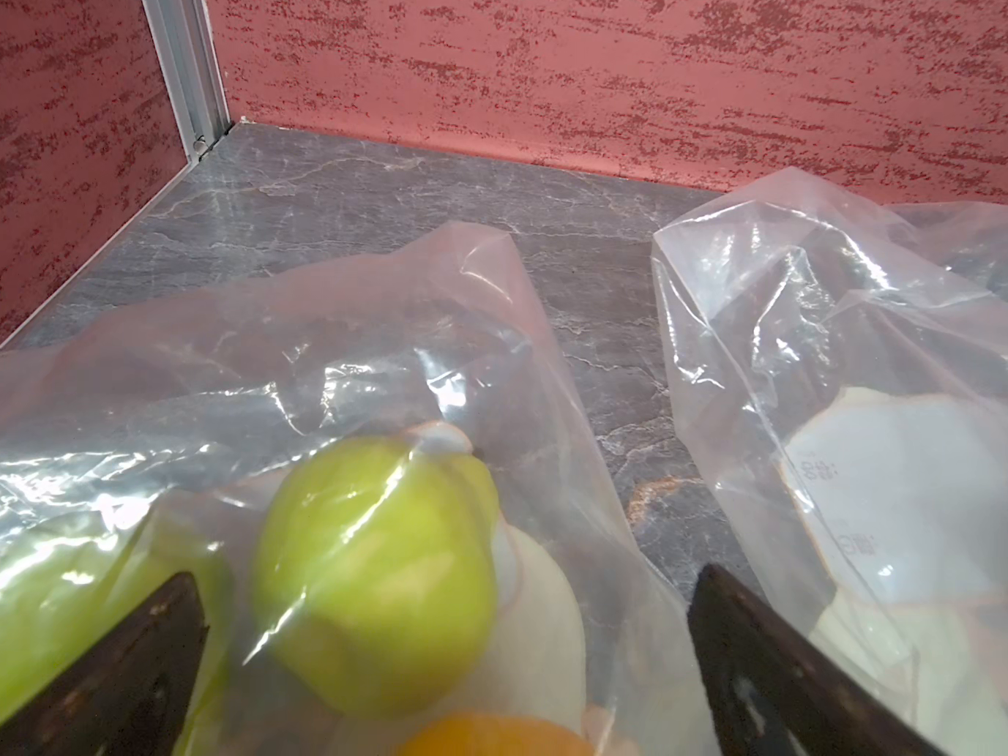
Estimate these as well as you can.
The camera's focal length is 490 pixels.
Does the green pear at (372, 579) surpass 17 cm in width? no
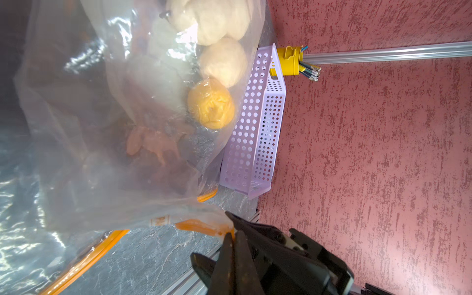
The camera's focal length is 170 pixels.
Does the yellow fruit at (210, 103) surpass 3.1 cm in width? yes
